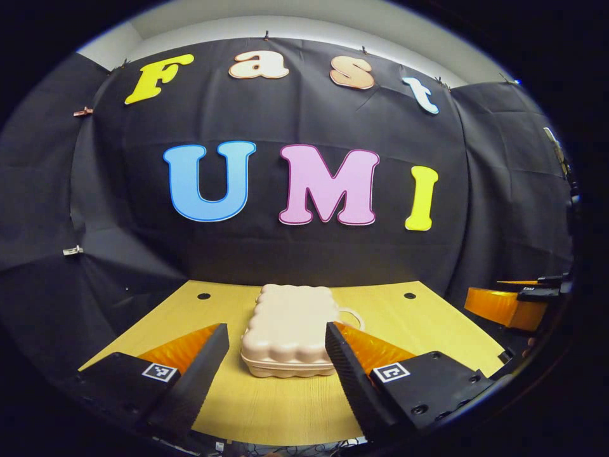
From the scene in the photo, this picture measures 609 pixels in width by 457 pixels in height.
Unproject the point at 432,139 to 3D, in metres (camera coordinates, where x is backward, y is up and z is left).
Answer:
(-0.624, 0.398, -0.532)

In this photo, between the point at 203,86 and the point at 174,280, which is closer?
the point at 203,86

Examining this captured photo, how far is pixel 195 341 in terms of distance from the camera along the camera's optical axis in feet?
0.327

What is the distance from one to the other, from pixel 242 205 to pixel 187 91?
0.537 m

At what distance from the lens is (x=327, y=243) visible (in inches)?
28.45

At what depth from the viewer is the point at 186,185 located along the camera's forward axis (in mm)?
588

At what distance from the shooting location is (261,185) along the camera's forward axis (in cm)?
62.6

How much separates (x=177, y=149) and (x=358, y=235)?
2.379 feet

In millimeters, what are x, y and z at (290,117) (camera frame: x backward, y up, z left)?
(-559, 404, 31)

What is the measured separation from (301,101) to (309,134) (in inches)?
5.41

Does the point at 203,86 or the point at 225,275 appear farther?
the point at 225,275

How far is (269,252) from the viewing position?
720 mm

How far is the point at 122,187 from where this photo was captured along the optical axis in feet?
1.799

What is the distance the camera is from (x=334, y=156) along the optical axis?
2.006 feet

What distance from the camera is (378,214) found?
694 millimetres

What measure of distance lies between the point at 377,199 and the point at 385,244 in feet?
0.652

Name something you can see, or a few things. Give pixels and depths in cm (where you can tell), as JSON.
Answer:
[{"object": "tabletop", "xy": [279, 407]}, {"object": "wall", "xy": [279, 254], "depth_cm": 72.4}, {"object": "suitcase", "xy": [288, 331]}]

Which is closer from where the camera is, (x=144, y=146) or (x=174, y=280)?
(x=144, y=146)
